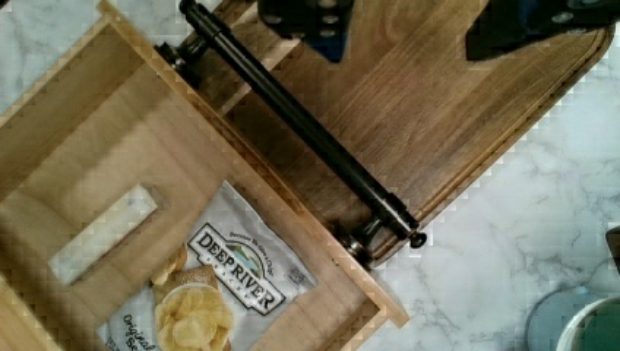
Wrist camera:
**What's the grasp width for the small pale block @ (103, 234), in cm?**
3.0 cm

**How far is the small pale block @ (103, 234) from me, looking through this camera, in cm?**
41.8 cm

